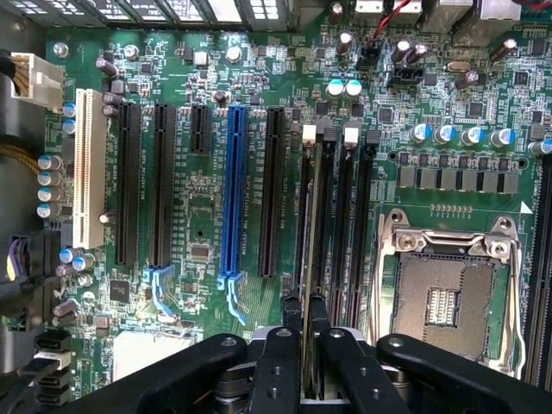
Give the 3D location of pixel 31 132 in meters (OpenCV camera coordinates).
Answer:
(-0.139, -0.045, 0.191)

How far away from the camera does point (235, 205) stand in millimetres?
181

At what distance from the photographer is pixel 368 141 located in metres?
0.162

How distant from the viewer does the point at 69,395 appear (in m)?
0.206

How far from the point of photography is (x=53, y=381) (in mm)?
197

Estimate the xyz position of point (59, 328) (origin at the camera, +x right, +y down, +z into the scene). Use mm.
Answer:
(-130, 71, 203)

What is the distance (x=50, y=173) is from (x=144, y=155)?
54 millimetres

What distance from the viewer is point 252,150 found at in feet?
0.611

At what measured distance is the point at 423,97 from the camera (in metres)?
0.177

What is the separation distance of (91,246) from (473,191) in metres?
0.207

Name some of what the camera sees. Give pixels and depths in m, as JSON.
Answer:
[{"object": "ram", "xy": [311, 225], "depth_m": 0.180}, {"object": "empty processor socket", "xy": [444, 293], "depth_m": 0.180}]

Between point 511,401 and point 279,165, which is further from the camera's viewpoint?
point 279,165

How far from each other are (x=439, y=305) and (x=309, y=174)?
0.099 metres

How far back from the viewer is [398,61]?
0.174 meters

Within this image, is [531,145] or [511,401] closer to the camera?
[511,401]

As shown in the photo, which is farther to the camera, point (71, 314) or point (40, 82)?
point (71, 314)

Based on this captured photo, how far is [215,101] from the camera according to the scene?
0.612 ft

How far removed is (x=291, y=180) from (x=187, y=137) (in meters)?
0.063
